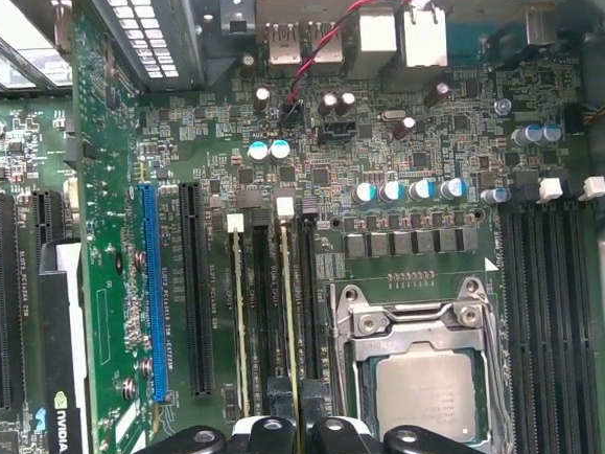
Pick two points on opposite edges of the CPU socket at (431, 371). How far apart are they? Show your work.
Actual size ≈ 7.7 cm
Opposite edges: (336, 377), (502, 367)
Apparent size = sqrt((502 - 336)^2 + (377 - 367)^2) = 166 px
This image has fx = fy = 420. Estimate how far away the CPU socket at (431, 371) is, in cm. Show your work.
Distance from the camera = focal length * actual size / apparent size = 420 * 7.7 / 166 = 19.5 cm
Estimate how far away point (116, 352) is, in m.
0.127
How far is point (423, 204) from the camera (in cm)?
18.7
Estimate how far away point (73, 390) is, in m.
0.111
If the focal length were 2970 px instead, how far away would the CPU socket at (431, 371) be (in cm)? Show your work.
Distance from the camera = focal length * actual size / apparent size = 2970 * 7.7 / 166 = 137.8 cm
